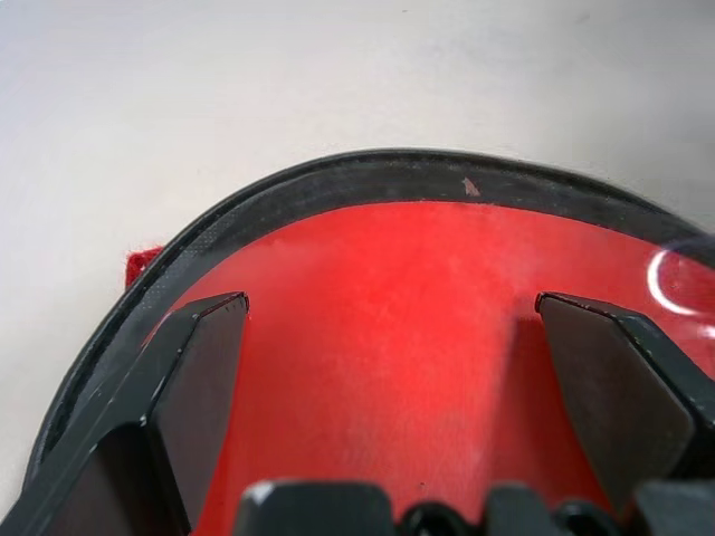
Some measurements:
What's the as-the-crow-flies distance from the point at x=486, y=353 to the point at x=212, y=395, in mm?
~62 mm

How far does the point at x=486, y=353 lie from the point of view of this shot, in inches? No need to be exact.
~4 in

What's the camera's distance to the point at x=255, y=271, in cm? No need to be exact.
~12 cm

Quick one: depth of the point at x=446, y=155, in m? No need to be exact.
~0.14 m

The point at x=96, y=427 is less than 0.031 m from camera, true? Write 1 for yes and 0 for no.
0

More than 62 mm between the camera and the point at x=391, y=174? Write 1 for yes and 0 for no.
1

